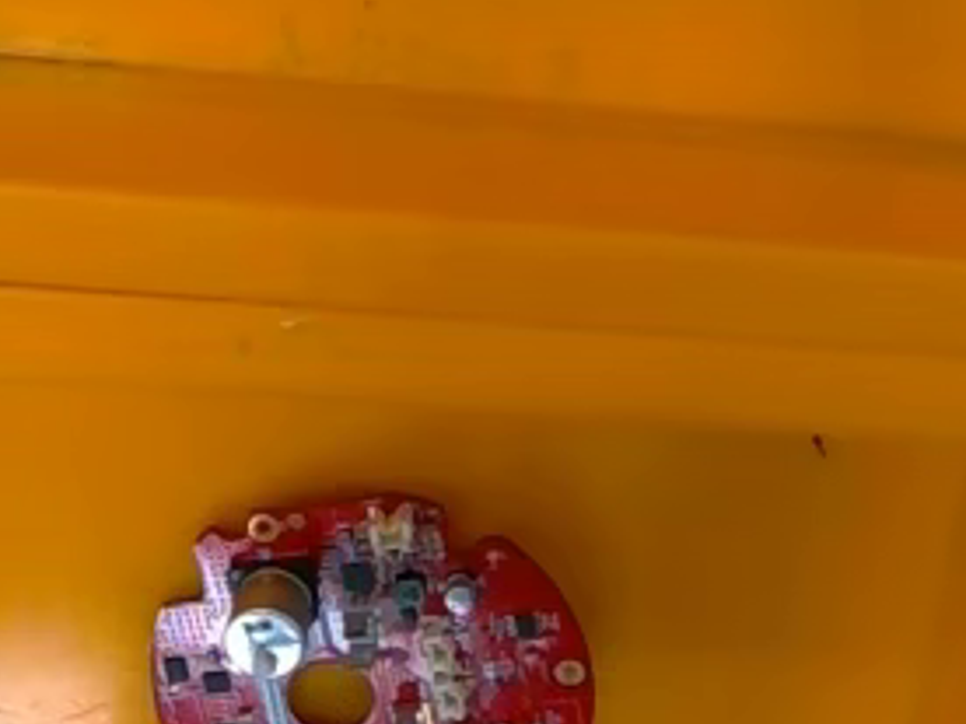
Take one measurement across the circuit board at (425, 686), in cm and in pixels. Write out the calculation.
Actual size ≈ 9.1 cm
Edge pixels: (156, 670), (593, 697)
Size in pixels = √((593 - 156)² + (697 - 670)²) = 438 px
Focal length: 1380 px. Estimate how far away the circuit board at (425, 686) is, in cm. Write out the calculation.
Depth = focal length × actual size / size in pixels = 1380 × 9.1 / 438 = 28.7 cm
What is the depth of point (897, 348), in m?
0.212
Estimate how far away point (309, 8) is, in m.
0.257
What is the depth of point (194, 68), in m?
0.257
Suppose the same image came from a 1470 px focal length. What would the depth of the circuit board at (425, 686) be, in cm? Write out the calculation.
Depth = focal length × actual size / size in pixels = 1470 × 9.1 / 438 = 30.5 cm
